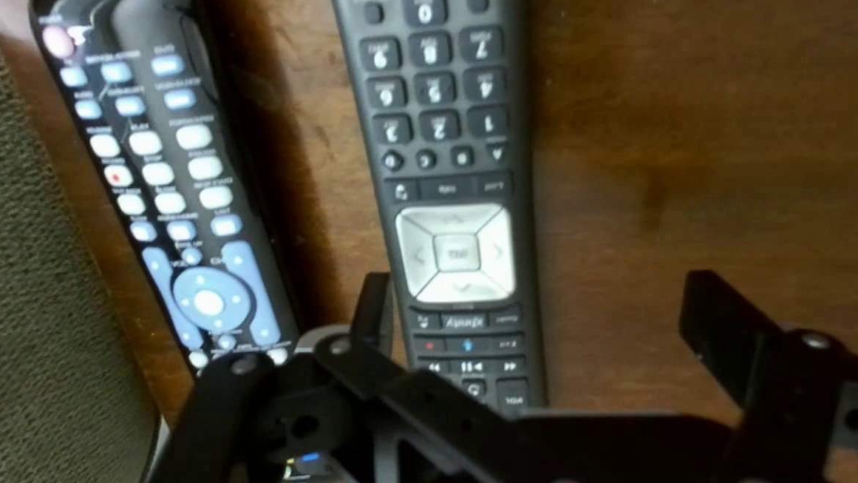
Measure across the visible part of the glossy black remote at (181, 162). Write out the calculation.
Physical size: about 4.4 cm
Edge pixels: (105, 185), (240, 145)
Size in the image = sqrt((240 - 105)^2 + (185 - 145)^2) = 141 px
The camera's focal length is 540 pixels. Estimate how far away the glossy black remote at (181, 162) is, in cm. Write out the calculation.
Depth = focal length * physical size / size in the image = 540 * 4.4 / 141 = 16.9 cm
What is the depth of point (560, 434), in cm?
9.0
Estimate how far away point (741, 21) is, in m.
0.147
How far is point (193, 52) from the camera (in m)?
0.147
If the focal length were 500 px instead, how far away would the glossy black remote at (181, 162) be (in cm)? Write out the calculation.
Depth = focal length * physical size / size in the image = 500 * 4.4 / 141 = 15.6 cm
